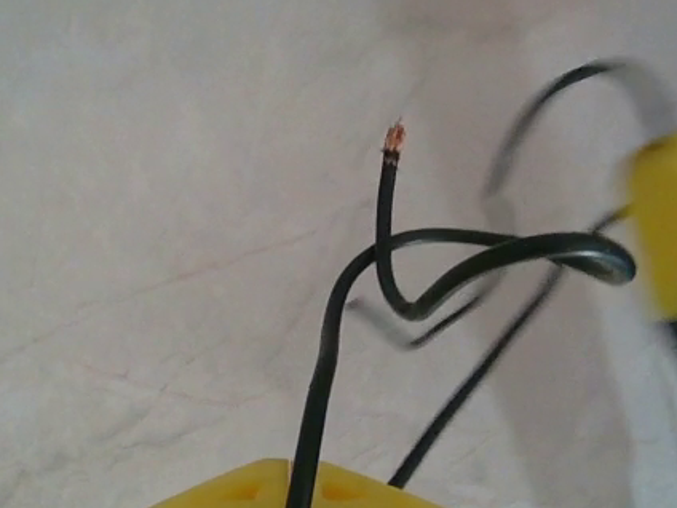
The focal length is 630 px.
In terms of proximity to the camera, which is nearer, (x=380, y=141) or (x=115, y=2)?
(x=115, y=2)

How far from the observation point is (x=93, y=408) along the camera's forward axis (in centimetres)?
18.8

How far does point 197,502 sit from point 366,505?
0.068 feet

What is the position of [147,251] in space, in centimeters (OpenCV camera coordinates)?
(-6.3, -0.1, 20.3)

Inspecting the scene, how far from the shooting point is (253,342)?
9.01 inches

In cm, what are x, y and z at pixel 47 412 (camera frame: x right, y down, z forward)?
(-8.6, 4.7, 17.8)

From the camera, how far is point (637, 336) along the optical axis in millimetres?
436

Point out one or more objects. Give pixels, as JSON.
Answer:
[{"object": "black cable", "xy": [323, 352]}]

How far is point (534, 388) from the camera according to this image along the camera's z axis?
0.350m

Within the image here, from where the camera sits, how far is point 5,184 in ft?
0.570

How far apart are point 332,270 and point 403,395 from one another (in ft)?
0.224

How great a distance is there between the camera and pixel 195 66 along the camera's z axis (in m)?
0.218

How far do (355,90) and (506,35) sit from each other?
0.126 m

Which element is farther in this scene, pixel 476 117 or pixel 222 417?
pixel 476 117

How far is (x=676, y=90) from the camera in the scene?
1.640 feet

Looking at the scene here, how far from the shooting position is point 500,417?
32.8 centimetres

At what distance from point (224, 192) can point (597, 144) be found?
28.3 centimetres
